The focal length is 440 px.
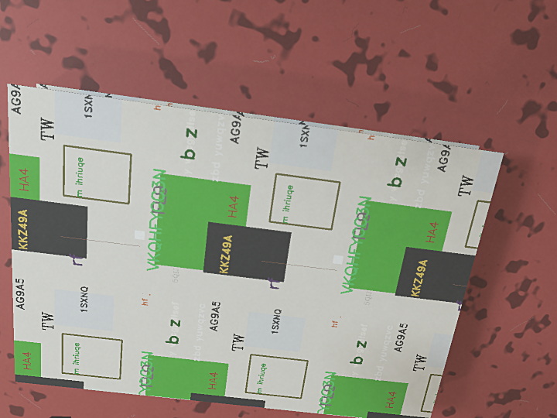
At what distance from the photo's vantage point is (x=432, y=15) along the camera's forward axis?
0.167m

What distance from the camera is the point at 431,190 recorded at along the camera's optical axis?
164 mm

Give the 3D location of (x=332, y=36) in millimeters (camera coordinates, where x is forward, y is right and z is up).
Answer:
(169, 20, 66)

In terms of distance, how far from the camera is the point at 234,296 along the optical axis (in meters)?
0.175

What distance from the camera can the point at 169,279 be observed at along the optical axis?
0.172 meters

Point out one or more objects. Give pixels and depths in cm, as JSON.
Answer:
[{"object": "book", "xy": [237, 254], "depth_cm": 17.0}]

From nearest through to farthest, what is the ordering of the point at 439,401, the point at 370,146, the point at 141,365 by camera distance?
the point at 370,146
the point at 141,365
the point at 439,401

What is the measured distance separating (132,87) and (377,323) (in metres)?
0.135

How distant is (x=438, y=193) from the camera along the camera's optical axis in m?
0.165

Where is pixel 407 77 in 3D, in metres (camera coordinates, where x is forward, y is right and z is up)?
(0.173, 0.050, 0.051)

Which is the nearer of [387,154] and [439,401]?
[387,154]

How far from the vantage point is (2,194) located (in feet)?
0.601

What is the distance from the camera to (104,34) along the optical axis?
0.548 feet

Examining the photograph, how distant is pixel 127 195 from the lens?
163 millimetres

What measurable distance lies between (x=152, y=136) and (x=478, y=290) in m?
0.154

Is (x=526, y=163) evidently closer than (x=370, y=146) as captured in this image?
No

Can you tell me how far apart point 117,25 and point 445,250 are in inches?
5.96

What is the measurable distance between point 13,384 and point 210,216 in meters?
0.134
